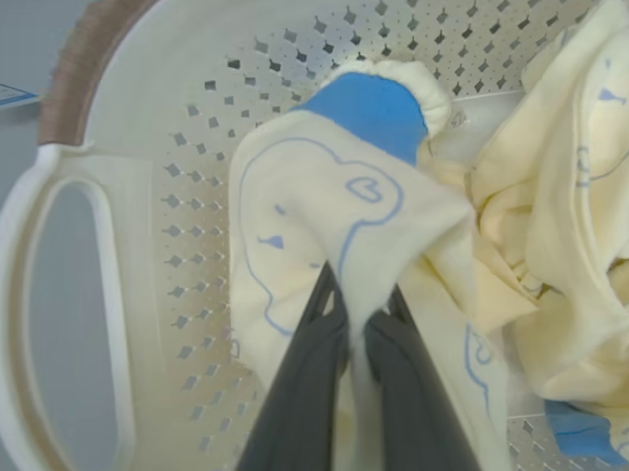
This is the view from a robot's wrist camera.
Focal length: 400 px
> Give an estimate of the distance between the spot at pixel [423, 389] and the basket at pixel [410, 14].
134 mm
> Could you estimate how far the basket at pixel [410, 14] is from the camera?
142 mm
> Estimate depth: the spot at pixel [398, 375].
69 mm
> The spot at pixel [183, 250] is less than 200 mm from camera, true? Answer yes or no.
yes
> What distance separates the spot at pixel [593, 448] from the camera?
157 mm
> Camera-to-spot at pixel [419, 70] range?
167 mm
